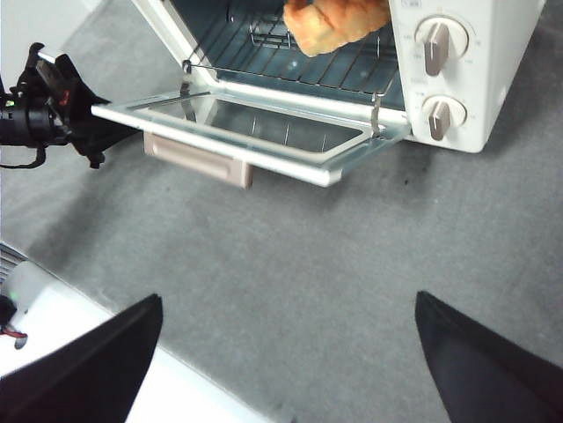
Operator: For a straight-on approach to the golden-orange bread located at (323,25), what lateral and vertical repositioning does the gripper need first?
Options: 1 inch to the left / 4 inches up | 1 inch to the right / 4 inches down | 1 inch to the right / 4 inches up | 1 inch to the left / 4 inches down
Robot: 1 inch to the right / 4 inches up
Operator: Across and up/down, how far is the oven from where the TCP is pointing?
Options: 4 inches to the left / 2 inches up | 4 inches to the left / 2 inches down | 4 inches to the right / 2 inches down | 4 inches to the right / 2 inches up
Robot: 4 inches to the right / 2 inches up
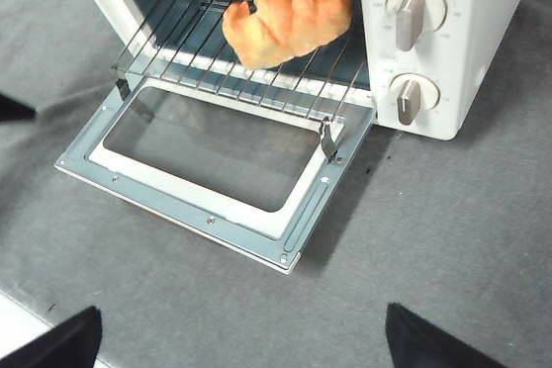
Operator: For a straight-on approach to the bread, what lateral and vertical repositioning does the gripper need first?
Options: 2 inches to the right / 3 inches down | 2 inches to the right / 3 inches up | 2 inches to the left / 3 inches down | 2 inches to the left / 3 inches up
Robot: 2 inches to the right / 3 inches up
